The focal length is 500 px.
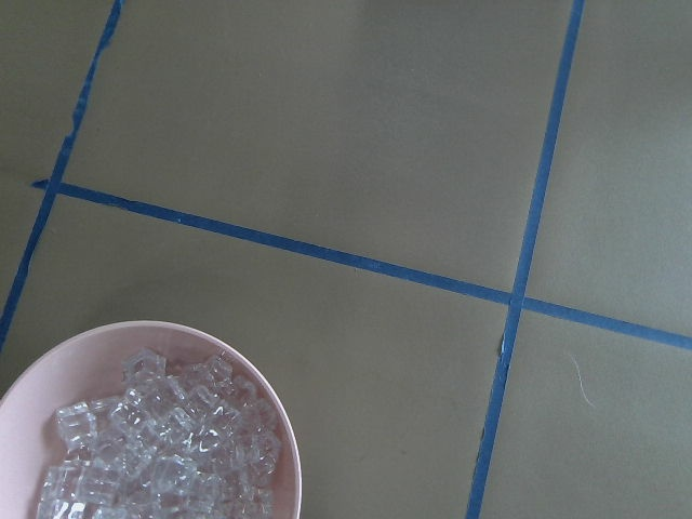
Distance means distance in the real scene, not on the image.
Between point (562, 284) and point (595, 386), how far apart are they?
84 mm

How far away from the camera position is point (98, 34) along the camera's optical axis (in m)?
0.446

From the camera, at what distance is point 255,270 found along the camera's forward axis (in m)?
0.415

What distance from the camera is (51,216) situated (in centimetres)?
42.2

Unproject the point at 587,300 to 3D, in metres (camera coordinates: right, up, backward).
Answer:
(0.197, -0.035, -0.410)

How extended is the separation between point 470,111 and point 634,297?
20.6 centimetres

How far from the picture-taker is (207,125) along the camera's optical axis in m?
0.433

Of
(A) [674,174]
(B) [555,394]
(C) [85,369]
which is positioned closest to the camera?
(C) [85,369]

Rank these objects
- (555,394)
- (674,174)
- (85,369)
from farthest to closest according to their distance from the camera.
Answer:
(674,174)
(555,394)
(85,369)

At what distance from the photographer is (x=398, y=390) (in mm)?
400

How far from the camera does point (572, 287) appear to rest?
1.351ft

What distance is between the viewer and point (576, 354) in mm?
404

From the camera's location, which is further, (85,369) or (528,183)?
(528,183)

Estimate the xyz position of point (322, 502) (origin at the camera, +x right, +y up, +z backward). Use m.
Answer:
(-0.019, -0.190, -0.388)

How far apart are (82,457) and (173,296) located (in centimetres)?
13.2

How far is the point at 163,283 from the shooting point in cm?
41.4

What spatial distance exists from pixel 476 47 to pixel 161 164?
29.4 cm

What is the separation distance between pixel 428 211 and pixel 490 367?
137 millimetres

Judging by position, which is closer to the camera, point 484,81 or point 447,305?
point 447,305

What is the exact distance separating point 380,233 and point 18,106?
13.20 inches

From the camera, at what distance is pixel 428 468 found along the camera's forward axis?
0.392 metres

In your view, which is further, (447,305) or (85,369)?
(447,305)

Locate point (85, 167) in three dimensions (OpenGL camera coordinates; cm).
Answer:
(-22.4, 7.8, -42.9)
